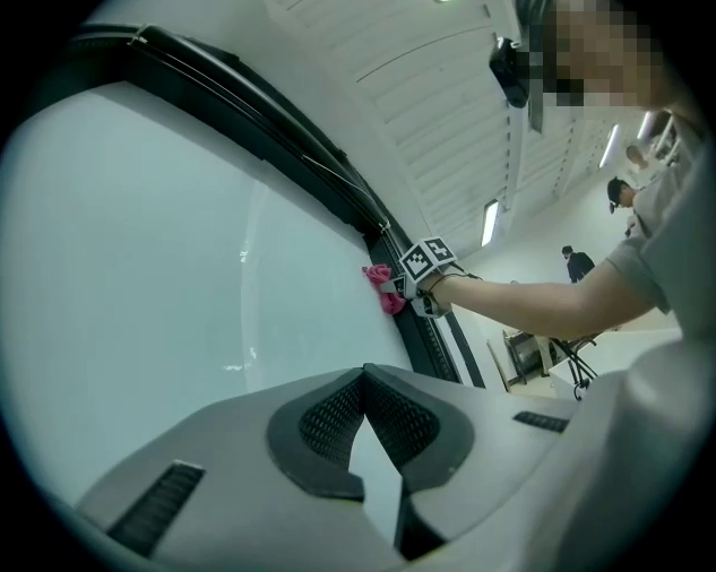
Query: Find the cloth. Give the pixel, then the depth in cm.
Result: (x=393, y=304), 44.2 centimeters
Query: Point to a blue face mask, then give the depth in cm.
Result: Blue face mask not visible.
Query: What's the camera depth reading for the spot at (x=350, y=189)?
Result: 43.4 centimeters.
